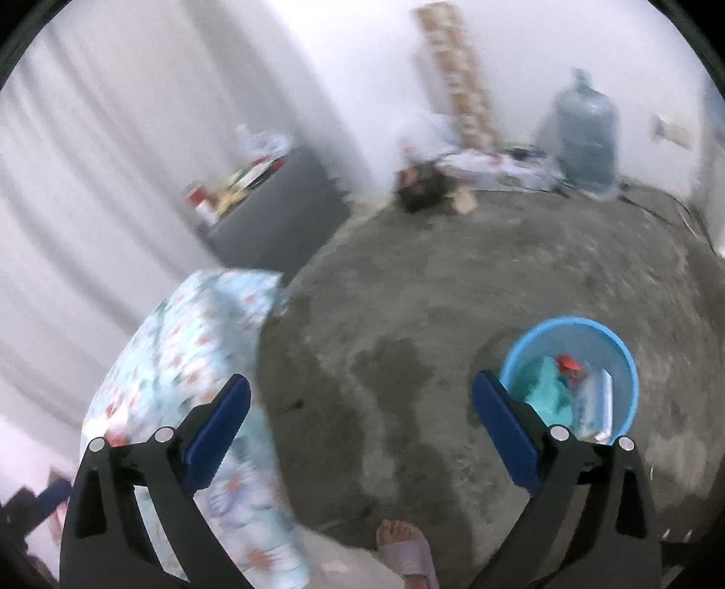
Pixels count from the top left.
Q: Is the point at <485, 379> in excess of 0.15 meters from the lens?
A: no
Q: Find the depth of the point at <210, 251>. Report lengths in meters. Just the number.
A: 1.15
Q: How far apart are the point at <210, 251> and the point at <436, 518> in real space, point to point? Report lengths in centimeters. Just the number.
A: 129
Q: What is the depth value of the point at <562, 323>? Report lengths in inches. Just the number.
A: 15
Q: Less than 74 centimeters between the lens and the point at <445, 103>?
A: no
